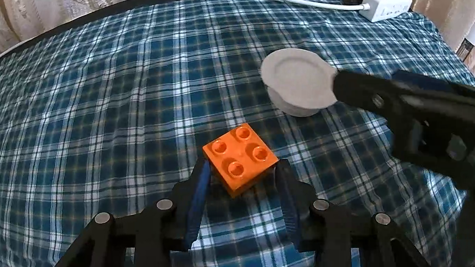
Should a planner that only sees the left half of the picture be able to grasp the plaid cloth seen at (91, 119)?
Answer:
yes
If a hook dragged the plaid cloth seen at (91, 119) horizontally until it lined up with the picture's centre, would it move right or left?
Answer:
right
